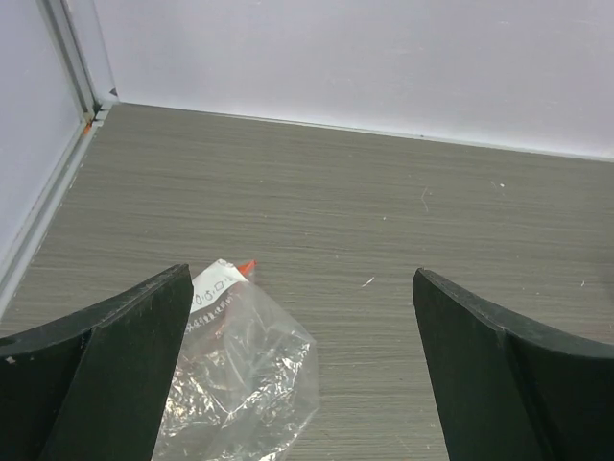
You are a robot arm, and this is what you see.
From the lens, the red-orange zipper at (247, 267) is about 48.9 centimeters away.
The surface at (36, 288) sits 43.9 centimeters from the camera.
The estimated depth of the surface at (60, 108) from the camera is 60.7 centimeters.
For the surface at (422, 24) versus the surface at (317, 370), closer to the camera is the surface at (317, 370).
The photo places the surface at (537, 64) at a depth of 64.9 centimeters.
